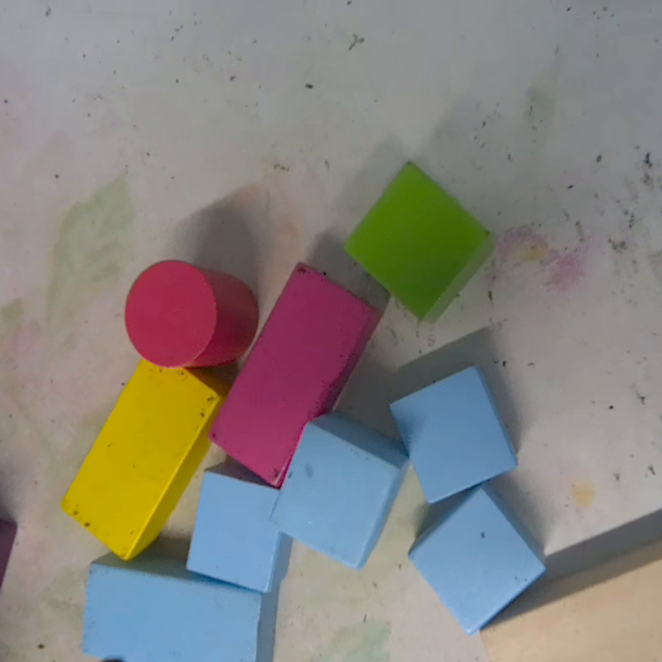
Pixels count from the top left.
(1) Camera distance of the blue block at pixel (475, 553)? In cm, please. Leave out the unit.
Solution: 17.8
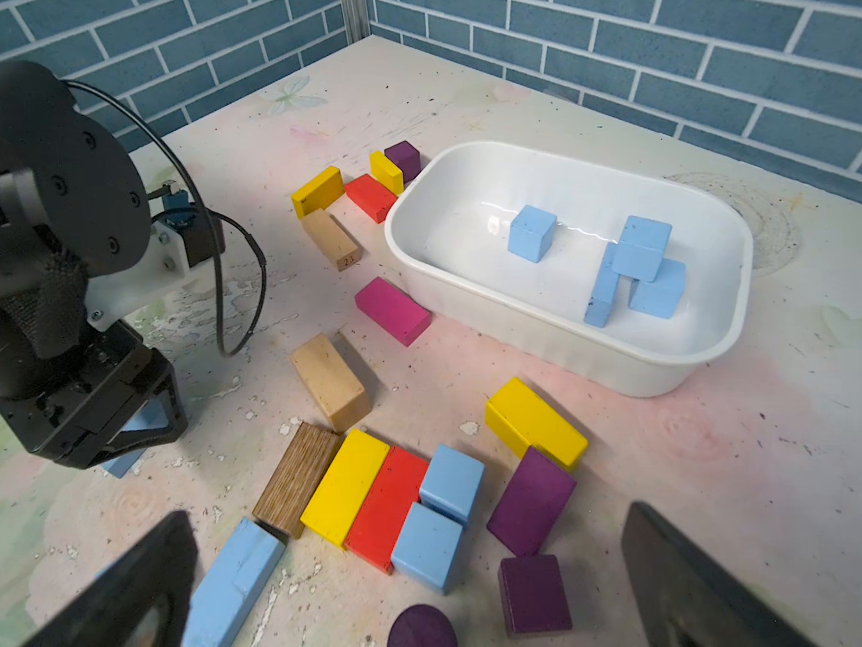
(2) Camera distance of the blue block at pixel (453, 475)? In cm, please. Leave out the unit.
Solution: 25.2
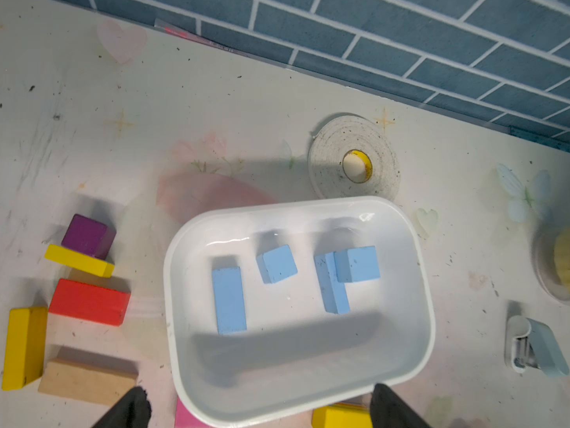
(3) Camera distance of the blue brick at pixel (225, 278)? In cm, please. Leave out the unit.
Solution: 26.5
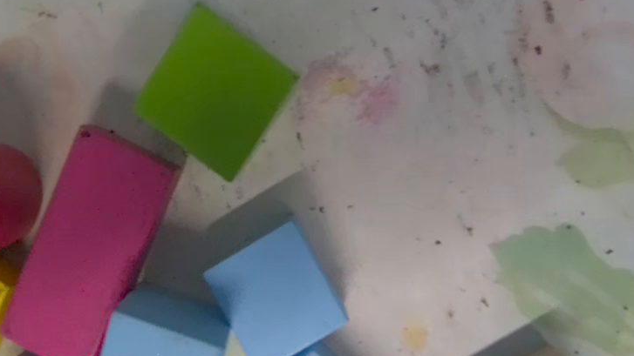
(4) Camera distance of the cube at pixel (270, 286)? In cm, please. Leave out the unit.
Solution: 15.8
